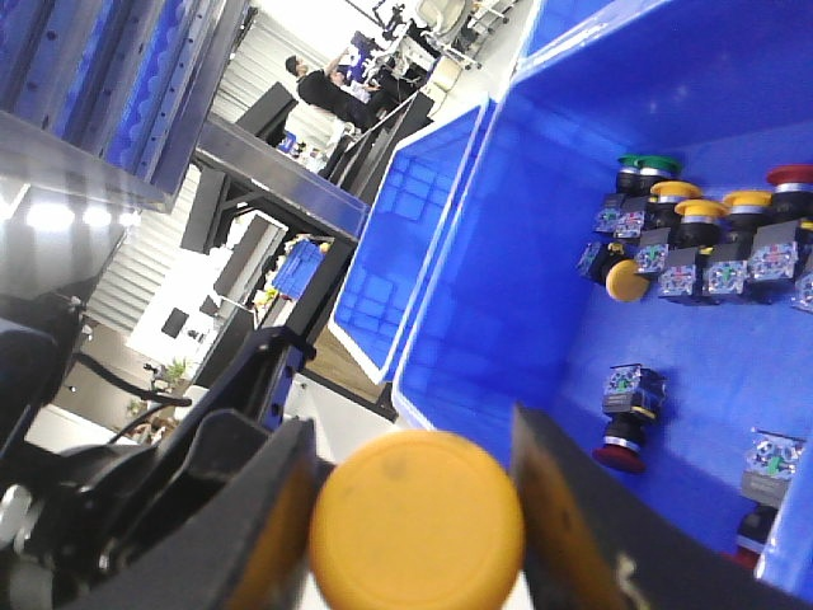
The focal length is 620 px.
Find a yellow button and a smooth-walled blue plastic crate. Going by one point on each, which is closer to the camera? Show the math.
Yellow button: at (416, 526), depth ≈ 9.3 cm
Smooth-walled blue plastic crate: at (422, 189), depth ≈ 105.5 cm
Compare the depths: 9.3 < 105.5
Closer: yellow button
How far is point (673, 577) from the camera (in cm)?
6.6
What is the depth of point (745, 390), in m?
0.410
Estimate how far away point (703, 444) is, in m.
0.427
